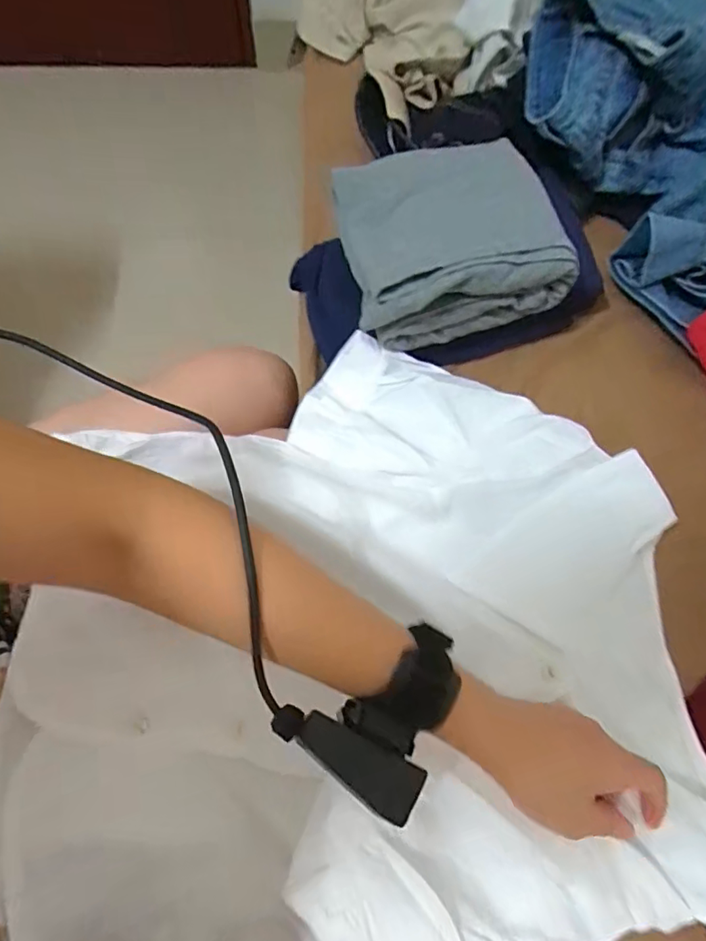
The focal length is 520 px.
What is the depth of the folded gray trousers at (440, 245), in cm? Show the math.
Edges: (349, 270), (560, 220)
Real size ~ 18.3 cm
Size in pixels = sqrt((560 - 349)**2 + (270 - 220)**2) = 217 px
Distance from the camera = focal length * real size / size in pixels = 520 * 18.3 / 217 = 43.9 cm
